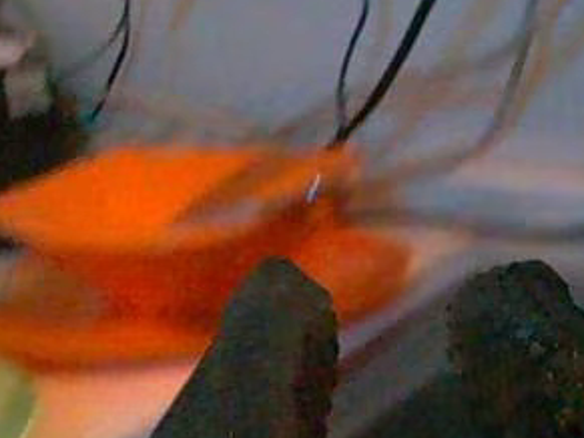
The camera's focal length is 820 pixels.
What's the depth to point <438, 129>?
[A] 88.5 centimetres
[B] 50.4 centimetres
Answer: [B]
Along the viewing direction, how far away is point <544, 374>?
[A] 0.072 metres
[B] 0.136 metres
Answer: [A]
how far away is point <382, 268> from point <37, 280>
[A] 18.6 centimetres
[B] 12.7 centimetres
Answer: [A]
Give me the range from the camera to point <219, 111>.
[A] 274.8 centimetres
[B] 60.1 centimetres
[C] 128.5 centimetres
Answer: [B]
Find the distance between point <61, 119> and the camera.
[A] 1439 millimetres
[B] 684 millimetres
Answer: [B]
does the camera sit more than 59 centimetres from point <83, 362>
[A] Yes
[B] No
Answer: [B]
